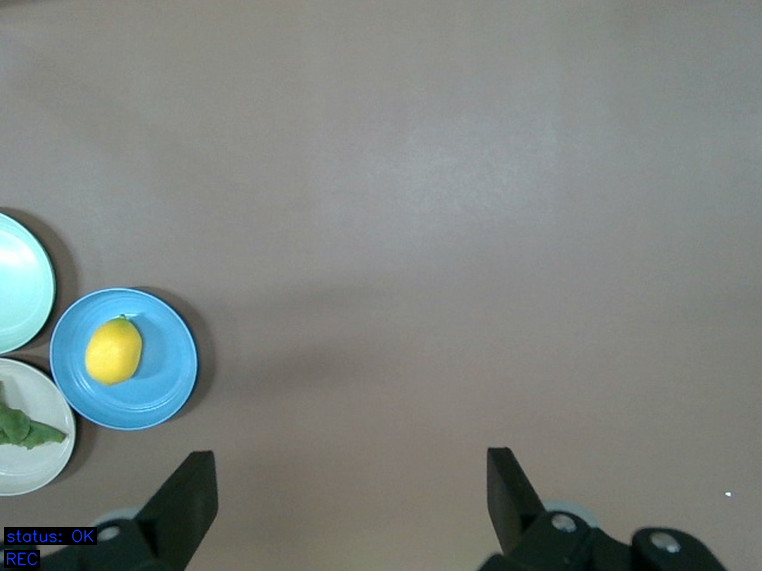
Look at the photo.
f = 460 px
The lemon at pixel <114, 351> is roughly 0.08 metres across.
